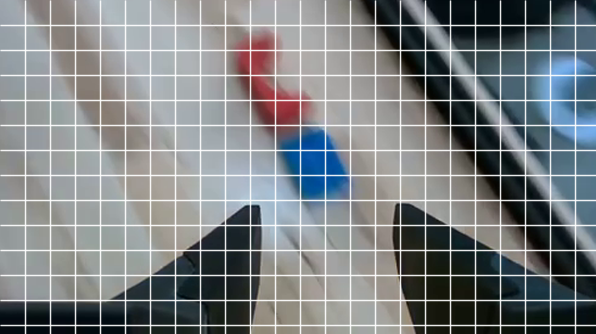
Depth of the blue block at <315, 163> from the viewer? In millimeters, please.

260

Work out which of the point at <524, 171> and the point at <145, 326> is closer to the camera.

point at <145, 326>

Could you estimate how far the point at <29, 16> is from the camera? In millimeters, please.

276

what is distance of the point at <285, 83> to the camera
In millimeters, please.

290

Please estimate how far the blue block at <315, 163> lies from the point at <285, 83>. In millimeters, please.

70

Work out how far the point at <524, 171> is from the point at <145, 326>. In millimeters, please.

298

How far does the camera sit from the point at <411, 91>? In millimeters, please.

302

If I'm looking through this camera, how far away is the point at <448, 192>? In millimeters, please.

288

